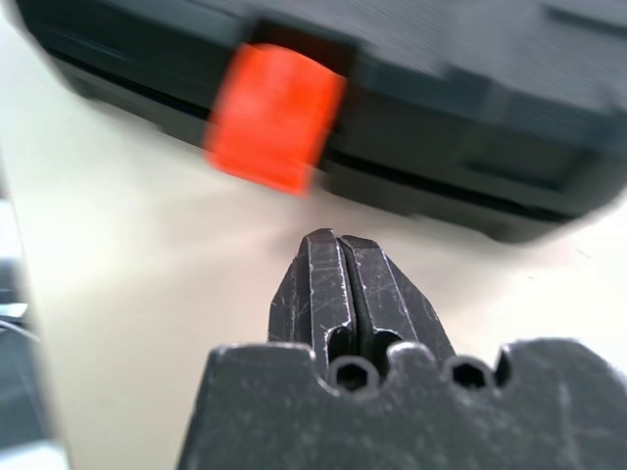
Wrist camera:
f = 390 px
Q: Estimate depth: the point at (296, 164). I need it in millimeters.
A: ~106mm
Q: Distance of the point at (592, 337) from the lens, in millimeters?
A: ~134mm
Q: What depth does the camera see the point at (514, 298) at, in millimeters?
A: ~138mm
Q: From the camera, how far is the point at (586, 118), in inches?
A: ~4.0in
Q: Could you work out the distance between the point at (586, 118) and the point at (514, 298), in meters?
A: ~0.064m
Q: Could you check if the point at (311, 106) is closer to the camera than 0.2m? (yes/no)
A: yes
